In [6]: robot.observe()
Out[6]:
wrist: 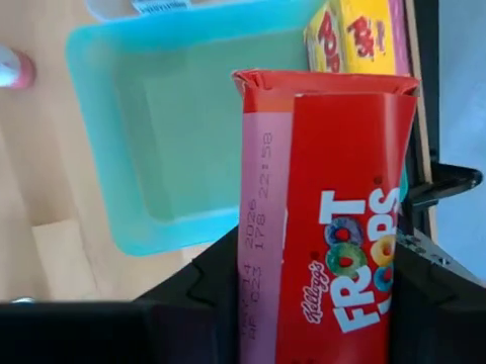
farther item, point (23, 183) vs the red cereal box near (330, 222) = Point (23, 183).
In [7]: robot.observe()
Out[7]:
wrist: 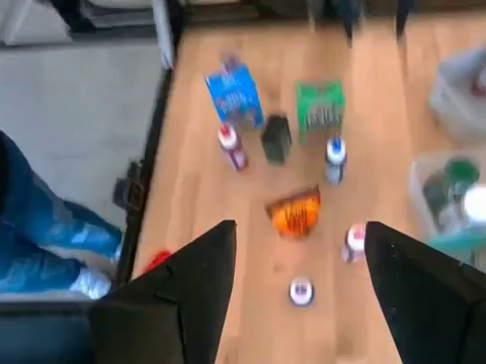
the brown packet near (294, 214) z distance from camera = 18.5 in.
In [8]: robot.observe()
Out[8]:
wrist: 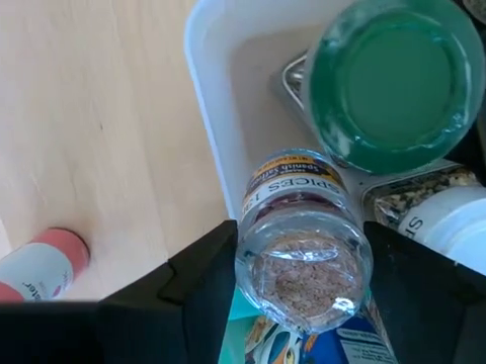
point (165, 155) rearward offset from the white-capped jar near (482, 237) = 4.3 in.
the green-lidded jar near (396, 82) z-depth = 3.1 in.
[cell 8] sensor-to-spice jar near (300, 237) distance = 3.4 in.
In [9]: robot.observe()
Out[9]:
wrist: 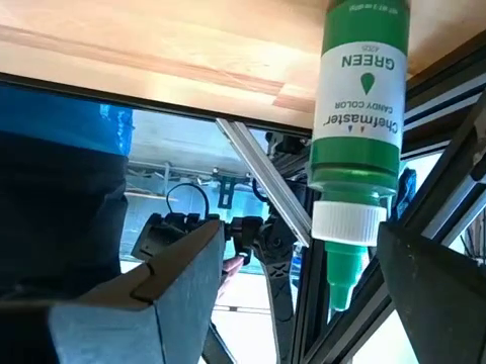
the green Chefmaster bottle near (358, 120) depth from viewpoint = 4.5 in.
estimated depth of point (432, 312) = 2.8 in.
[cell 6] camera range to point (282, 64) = 12.6 in.
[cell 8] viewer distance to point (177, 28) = 7.0 in.
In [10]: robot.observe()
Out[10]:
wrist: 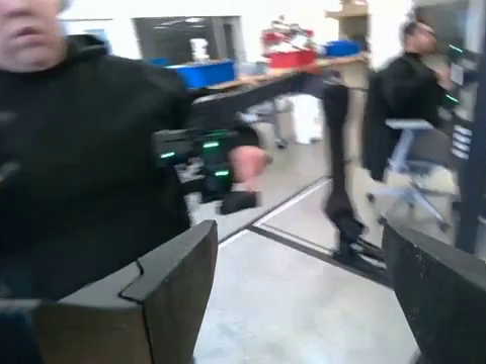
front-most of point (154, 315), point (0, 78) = Point (154, 315).
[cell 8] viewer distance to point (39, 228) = 8.4 in.
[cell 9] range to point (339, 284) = 4.7 in.
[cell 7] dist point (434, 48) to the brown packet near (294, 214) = 18.4 in.
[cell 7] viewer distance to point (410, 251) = 3.0 in.
